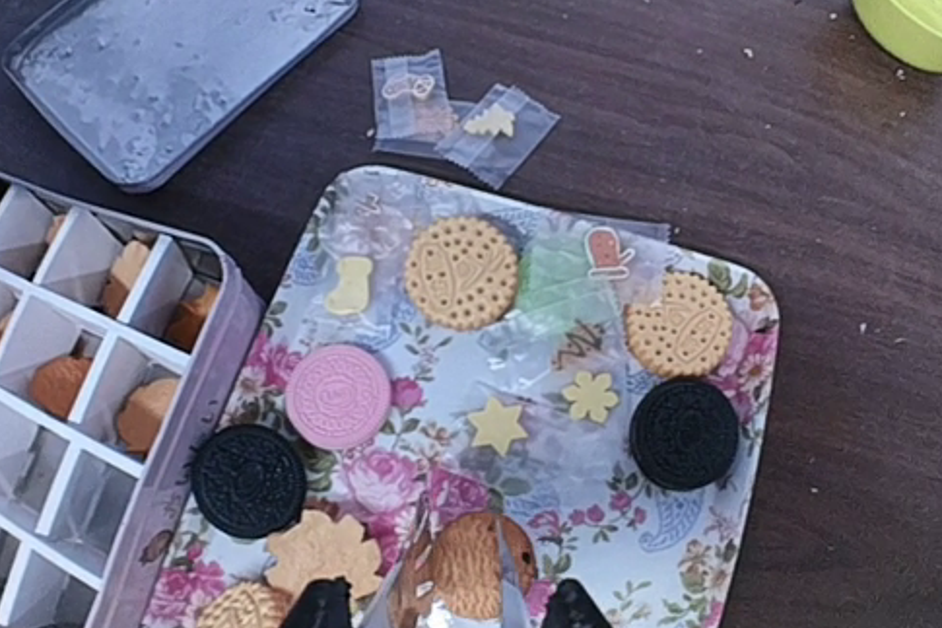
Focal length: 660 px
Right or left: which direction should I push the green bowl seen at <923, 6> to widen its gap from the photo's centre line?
right

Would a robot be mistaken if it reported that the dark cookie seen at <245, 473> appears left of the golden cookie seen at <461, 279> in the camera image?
no

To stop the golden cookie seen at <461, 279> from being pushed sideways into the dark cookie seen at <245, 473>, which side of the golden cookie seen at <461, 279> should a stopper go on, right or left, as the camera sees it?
left

